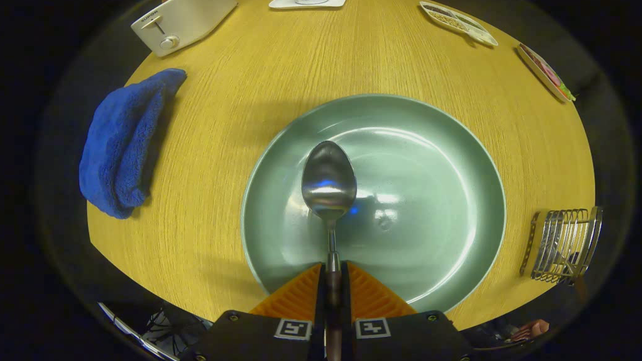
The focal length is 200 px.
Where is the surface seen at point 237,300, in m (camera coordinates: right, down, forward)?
(-0.075, 0.117, 0.130)

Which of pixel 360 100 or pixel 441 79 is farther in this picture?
pixel 441 79

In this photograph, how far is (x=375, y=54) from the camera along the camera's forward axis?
16.8 centimetres

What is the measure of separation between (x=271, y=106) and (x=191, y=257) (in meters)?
0.166

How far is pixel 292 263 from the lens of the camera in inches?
5.21

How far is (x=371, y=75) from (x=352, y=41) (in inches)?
2.71

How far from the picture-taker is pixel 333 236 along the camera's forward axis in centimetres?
13.2

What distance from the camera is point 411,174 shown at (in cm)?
14.2

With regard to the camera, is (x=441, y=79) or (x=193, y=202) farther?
(x=441, y=79)

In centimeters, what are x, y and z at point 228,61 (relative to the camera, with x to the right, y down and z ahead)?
(-11.0, -15.6, 16.9)

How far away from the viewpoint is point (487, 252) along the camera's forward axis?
4.52 inches

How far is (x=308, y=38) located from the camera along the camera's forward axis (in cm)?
17.3

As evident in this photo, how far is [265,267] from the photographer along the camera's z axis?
0.122 meters

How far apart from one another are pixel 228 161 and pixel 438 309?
0.226 m

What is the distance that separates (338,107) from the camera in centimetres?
13.0

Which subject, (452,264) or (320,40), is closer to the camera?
(452,264)

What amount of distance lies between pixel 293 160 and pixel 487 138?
7.83 inches
